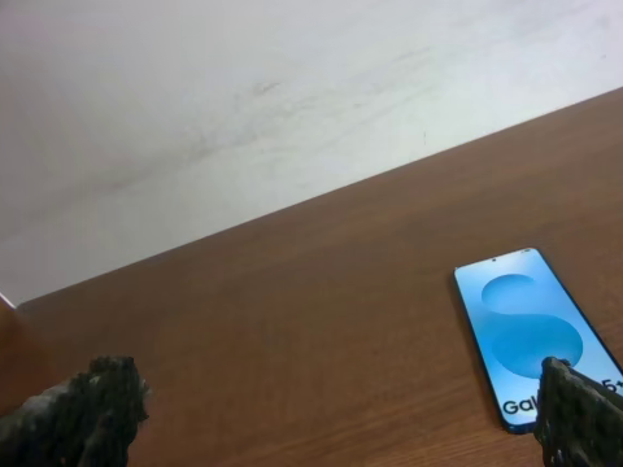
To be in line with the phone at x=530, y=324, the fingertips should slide 12.9 cm to the right.
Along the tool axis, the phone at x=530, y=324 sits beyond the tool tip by 16.8 cm.
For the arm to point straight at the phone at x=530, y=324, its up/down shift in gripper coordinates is 11.6 cm down.
